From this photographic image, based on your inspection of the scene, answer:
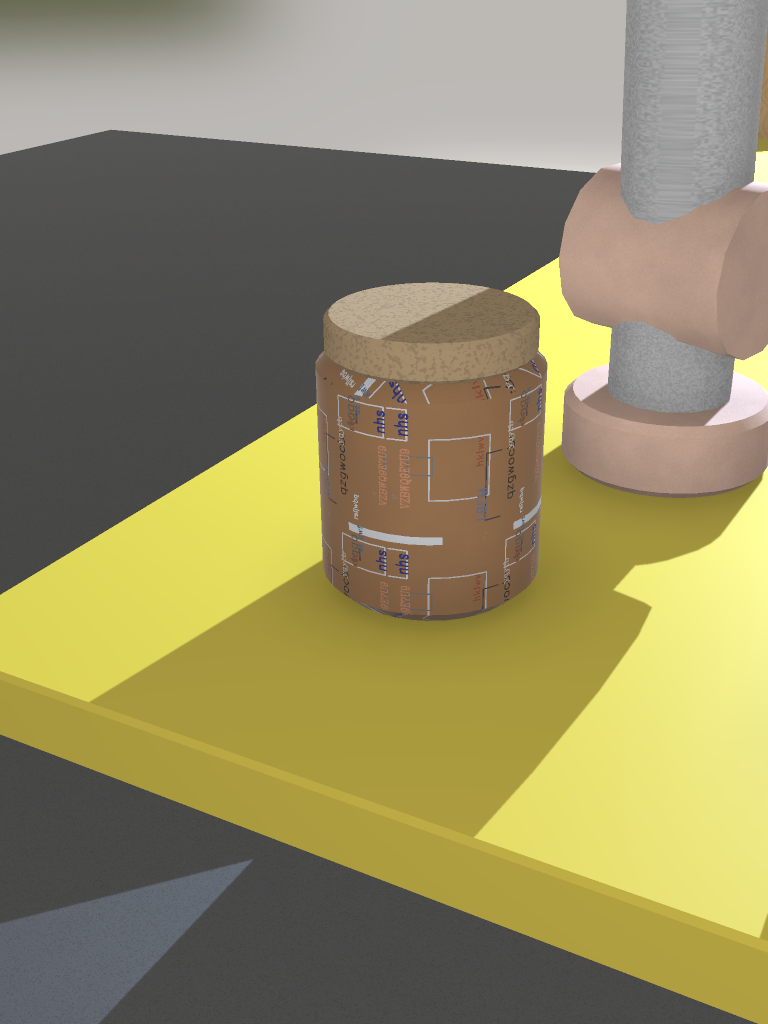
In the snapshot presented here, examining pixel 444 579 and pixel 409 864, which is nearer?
pixel 409 864

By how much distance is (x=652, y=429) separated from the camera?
0.560 m

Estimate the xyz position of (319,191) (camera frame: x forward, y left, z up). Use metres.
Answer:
(4.908, 0.251, 1.248)

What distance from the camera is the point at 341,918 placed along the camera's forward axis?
1404 millimetres

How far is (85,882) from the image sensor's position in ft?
4.791

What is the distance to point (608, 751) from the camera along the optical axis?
15.92 inches

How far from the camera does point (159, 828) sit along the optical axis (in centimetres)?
154.4

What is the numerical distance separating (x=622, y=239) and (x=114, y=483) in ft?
6.615

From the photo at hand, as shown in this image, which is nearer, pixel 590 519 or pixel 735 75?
pixel 735 75

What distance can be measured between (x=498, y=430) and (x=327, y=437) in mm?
64

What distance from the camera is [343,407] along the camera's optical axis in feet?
1.476

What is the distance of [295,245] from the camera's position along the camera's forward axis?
414.5cm

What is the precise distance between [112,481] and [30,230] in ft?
7.318

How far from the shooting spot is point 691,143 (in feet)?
1.703

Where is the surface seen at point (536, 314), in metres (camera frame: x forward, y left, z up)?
(0.461, -0.056, 0.072)

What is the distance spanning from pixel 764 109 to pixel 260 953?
108.1cm

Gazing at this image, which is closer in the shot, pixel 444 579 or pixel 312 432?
pixel 444 579
